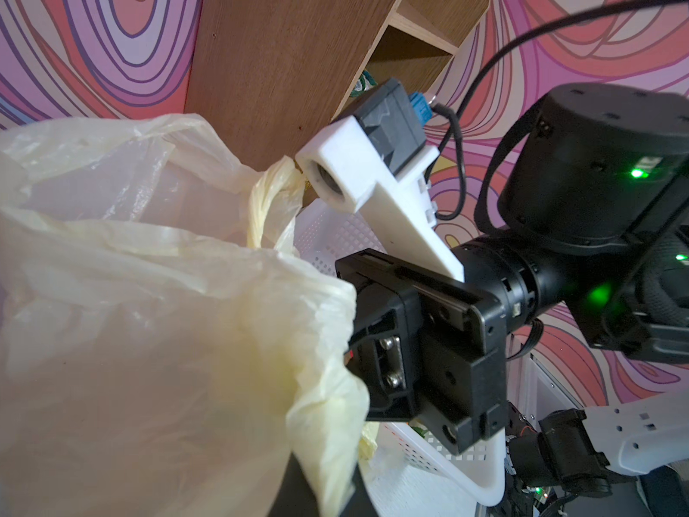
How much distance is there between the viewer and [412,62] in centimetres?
57.4

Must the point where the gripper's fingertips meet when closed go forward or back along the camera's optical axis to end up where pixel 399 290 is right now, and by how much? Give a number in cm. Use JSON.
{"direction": "forward", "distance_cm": 3.6}

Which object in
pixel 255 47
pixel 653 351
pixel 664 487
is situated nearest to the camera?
pixel 653 351

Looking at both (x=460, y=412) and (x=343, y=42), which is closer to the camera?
(x=460, y=412)

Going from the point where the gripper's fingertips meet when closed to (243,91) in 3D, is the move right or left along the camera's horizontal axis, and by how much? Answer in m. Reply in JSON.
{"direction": "left", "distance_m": 0.143}

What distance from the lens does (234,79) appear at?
419 mm

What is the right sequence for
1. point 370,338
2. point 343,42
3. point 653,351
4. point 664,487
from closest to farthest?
point 370,338, point 653,351, point 343,42, point 664,487

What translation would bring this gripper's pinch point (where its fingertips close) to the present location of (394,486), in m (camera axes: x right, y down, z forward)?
(0.068, 0.213, 0.273)

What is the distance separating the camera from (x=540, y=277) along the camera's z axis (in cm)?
16.9

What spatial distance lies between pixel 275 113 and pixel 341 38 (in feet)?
0.427

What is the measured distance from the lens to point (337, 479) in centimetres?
6.3

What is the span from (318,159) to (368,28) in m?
0.274

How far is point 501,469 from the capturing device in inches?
13.35

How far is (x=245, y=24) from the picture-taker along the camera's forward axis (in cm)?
37.7

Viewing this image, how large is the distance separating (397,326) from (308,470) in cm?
7.0

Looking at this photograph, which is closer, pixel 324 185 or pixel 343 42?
pixel 324 185

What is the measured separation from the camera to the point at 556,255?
175mm

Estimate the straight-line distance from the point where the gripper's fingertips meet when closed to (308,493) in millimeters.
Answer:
34

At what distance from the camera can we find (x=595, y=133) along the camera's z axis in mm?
124

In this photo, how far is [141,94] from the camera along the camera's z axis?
0.427 metres

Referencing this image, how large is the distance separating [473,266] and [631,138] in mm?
75

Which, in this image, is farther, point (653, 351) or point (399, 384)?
point (653, 351)

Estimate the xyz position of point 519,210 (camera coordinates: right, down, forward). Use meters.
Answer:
(0.091, -0.023, 0.159)

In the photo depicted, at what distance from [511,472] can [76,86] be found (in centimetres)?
81.2

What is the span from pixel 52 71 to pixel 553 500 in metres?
0.923

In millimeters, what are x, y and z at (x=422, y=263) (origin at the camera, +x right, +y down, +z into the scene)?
(38, 2, 149)

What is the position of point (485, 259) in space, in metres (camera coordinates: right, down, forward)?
(0.076, 0.000, 0.165)
